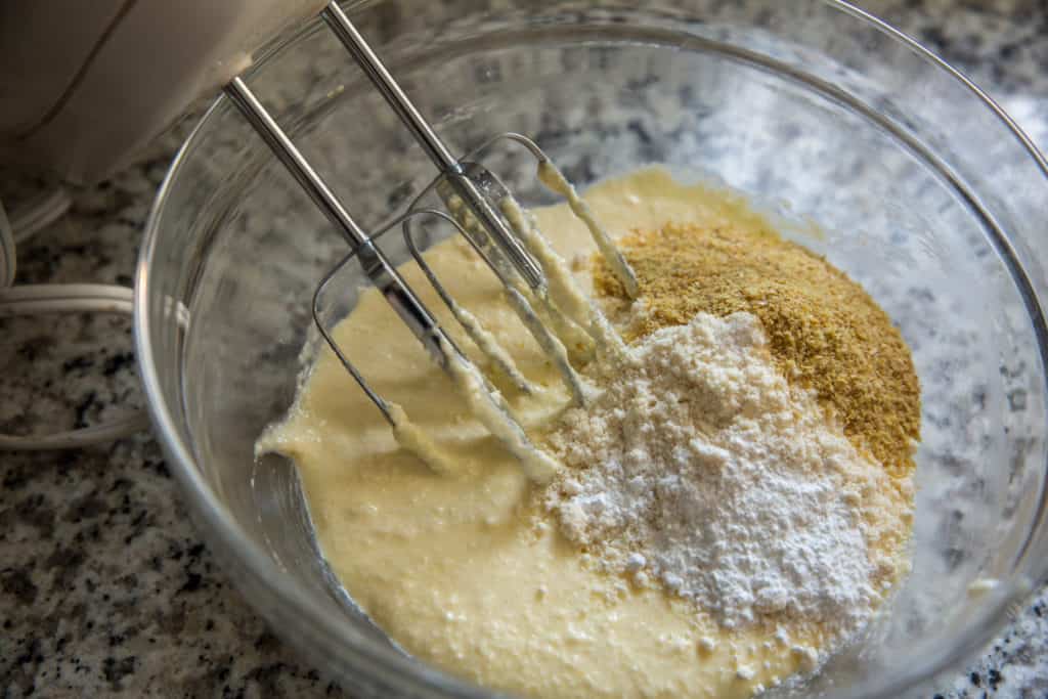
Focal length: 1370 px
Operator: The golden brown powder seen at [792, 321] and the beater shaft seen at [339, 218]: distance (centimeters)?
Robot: 13
